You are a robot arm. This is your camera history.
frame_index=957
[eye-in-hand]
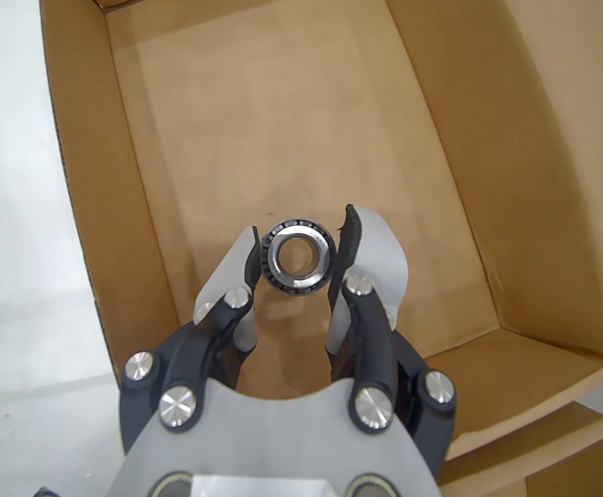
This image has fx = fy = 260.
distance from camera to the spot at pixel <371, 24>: 16 cm
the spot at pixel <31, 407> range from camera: 17 cm
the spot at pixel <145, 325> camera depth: 13 cm
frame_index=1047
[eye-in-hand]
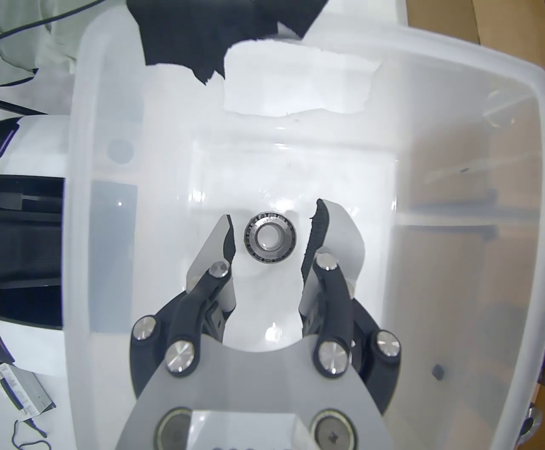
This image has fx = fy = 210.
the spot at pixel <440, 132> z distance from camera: 12 cm
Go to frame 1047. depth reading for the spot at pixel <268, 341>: 16 cm
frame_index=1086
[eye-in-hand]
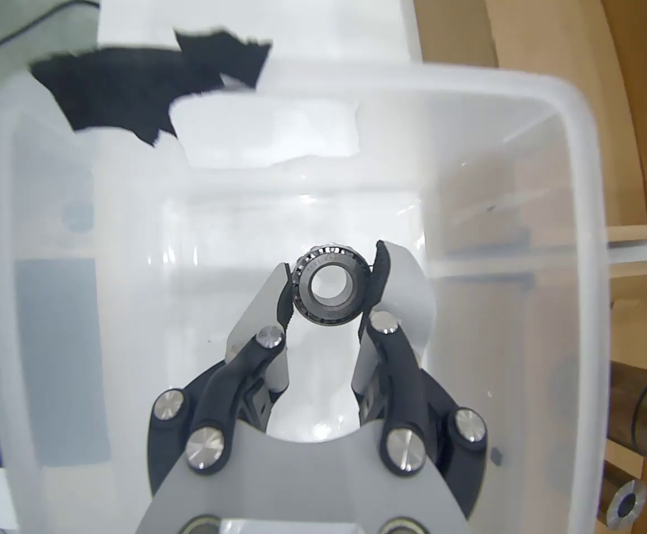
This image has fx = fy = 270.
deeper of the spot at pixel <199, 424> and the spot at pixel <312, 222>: the spot at pixel <312, 222>
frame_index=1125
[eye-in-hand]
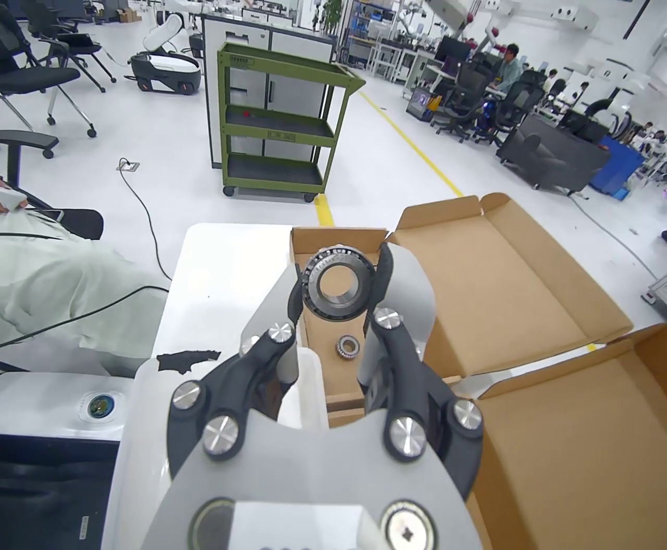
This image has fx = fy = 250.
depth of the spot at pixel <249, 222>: 142 cm
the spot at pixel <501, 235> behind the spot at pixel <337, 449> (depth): 42 cm
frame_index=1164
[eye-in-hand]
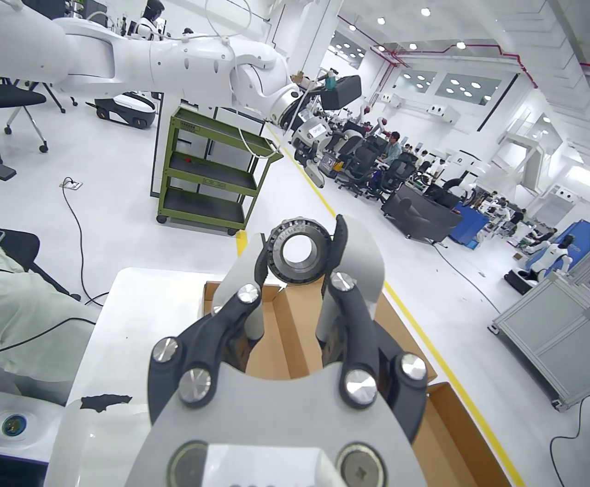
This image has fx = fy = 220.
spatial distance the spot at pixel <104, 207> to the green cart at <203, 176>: 74 cm
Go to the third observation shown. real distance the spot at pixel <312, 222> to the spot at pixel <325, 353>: 8 cm
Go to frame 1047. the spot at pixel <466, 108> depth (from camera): 10 cm
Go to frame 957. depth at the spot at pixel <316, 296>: 17 cm
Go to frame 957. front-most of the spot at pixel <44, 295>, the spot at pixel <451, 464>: the spot at pixel <451, 464>
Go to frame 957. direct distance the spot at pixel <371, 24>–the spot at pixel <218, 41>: 11 cm
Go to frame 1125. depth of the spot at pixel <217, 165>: 172 cm
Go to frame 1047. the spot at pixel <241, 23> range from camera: 7 cm
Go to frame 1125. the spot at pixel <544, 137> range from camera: 223 cm
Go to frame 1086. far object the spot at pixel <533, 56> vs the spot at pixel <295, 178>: the spot at pixel <533, 56>
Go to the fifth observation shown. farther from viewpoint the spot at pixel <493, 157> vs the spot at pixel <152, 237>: the spot at pixel <493, 157>
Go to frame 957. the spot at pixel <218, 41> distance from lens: 16 cm
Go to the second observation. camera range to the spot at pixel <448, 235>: 12 cm
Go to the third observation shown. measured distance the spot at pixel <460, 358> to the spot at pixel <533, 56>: 24 cm
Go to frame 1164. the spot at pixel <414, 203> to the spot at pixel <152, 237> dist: 296 cm
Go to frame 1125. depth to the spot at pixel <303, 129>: 137 cm
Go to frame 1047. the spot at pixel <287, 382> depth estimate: 5 cm
